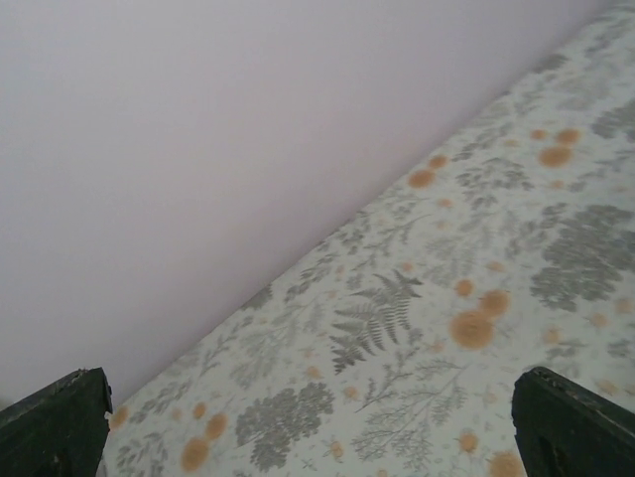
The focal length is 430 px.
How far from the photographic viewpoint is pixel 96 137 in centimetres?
44.7

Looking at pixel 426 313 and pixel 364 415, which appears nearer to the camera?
pixel 364 415

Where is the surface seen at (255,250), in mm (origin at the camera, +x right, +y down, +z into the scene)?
(-91, 18, 628)

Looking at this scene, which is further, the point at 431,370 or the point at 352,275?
the point at 352,275

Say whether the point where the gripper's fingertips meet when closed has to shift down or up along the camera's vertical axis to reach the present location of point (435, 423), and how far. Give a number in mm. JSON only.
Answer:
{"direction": "down", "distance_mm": 152}

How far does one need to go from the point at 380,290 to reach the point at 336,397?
14.7 cm

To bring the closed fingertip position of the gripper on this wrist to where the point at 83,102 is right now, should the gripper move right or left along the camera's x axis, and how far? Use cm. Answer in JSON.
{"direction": "left", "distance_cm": 23.7}

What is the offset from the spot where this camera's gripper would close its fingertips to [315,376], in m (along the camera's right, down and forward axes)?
(-0.002, 0.133, 0.429)

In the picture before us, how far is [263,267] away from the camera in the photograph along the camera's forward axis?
0.651m

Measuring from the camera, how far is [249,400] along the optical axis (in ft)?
1.768

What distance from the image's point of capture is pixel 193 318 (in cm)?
63.1

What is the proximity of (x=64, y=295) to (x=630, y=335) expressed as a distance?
2.026 feet

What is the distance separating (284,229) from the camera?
2.084 feet

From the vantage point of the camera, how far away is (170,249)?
21.95 inches

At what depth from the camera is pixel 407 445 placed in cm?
43.3

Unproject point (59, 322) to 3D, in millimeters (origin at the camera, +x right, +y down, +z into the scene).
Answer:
(-327, 106, 527)

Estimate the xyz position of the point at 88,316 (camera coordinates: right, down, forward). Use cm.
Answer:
(-29.7, 10.1, 54.4)

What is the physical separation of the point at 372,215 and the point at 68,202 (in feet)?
1.342

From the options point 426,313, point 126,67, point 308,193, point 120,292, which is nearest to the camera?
point 126,67

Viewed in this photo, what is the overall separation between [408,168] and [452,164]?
0.071 metres

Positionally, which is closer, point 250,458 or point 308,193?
point 250,458

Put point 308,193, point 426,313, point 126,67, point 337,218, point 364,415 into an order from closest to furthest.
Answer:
point 126,67, point 364,415, point 426,313, point 308,193, point 337,218

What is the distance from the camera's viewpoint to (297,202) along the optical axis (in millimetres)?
625

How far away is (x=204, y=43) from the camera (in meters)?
0.454

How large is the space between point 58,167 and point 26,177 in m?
0.032

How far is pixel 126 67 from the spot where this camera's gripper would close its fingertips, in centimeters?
43.8

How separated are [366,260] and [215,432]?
0.297 m
